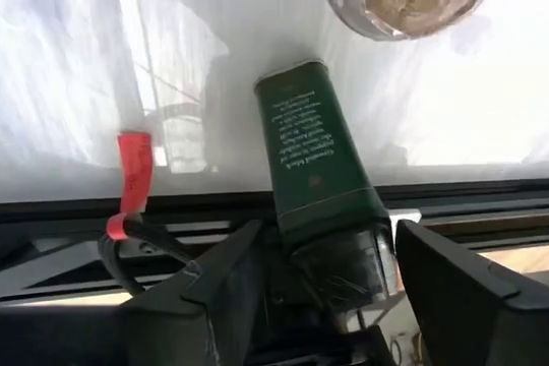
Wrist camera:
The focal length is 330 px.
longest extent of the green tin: 92 mm
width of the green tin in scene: 28 mm
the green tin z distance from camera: 102 mm
